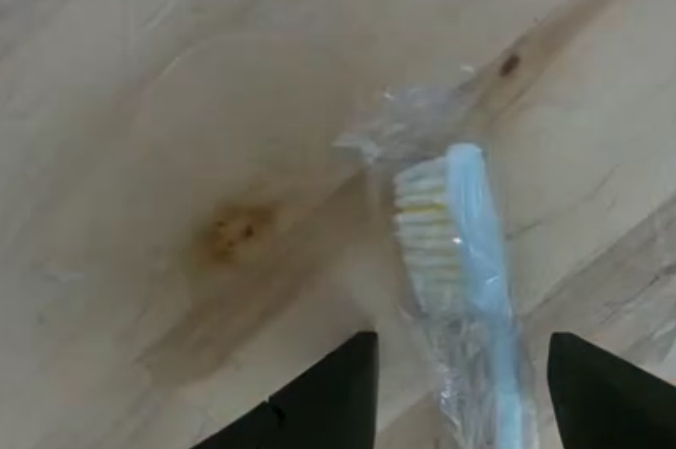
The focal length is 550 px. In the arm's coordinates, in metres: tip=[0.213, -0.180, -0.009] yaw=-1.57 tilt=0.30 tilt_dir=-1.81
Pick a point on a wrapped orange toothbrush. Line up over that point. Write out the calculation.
Wrapped orange toothbrush: at (460, 304)
Spot straight below the gripper: (460, 351)
Error right in the picture ≈ -0.002 m
Error up in the picture ≈ 0.014 m
Picture right, in the arm's axes = (cos(yaw), sin(yaw)) = (cos(-1.57), sin(-1.57)) = (0.001, -1.000)
Picture up, in the arm's axes = (-sin(yaw), cos(yaw)) = (1.000, 0.001)
Move = error right × picture right + error up × picture up = -0.002 × (0.001, -1.000) + 0.014 × (1.000, 0.001) = (0.014, 0.002) m
Target = tip + move = (0.213, -0.180) + (0.014, 0.002) = (0.227, -0.178) m
Length of the move = √(0.014² + 0.002²) = 0.014 m
Already lined up (within 0.02 m)? 0.014 < 0.02, so yes
